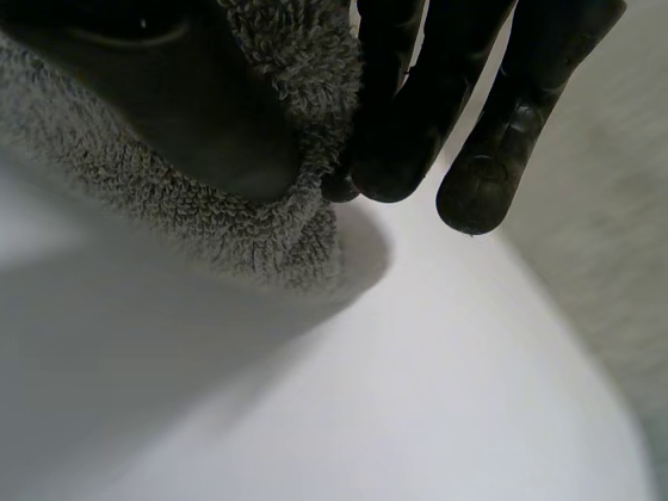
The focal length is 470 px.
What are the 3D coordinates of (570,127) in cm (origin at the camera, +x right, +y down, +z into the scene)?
(27.6, -14.4, 54.5)

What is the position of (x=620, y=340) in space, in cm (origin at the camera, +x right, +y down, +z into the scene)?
(35.4, 11.1, 58.5)

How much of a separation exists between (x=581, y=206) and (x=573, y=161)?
5.5 centimetres

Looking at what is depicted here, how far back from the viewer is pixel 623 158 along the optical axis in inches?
20.88

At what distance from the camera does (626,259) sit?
1.827 feet

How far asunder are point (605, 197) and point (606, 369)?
0.723 ft

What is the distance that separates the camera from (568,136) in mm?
549

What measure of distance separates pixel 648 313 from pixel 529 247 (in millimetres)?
153

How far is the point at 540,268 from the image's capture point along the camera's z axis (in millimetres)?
603

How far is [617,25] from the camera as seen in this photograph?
50.0 cm

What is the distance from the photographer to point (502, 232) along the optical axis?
2.007 feet

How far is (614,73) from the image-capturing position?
1.679 feet

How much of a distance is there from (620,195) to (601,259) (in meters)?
0.080

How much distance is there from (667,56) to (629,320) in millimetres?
301

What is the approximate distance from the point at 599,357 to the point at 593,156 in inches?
9.97

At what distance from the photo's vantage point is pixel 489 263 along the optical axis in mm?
499

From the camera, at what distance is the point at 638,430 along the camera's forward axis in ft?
1.955

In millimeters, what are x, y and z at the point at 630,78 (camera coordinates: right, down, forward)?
(323, -188, 507)
